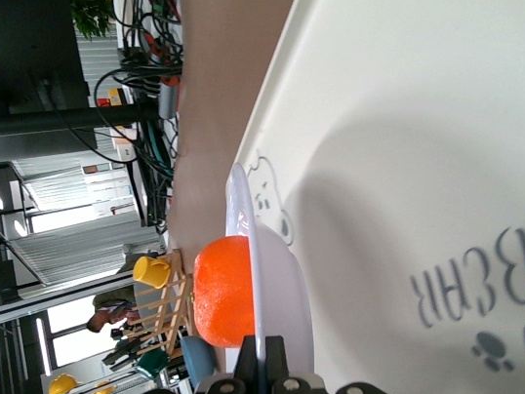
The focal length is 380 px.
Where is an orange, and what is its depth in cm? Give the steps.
Position in the image: (222, 274)
Edge pixels: (224, 237), (224, 346)
Size in pixels = 346 - 237 = 109 px
Physical size ~ 6.0 cm
Depth = focal length * physical size / size in pixels = 380 * 6.0 / 109 = 20.9 cm
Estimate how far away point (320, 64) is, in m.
0.25
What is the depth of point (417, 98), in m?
0.18
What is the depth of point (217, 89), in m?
0.45
